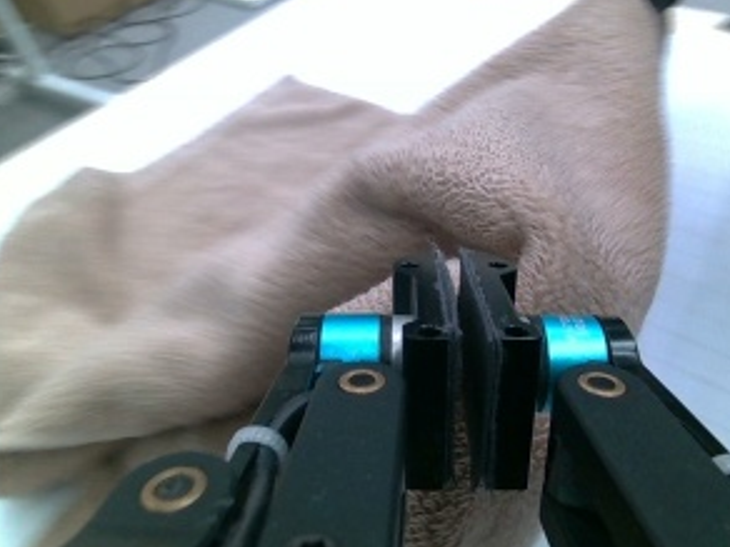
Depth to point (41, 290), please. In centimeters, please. 31.8 cm
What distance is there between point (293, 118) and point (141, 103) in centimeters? 14.8 cm
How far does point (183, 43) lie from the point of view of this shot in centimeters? 198.4 cm
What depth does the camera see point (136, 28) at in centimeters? 210.4 cm
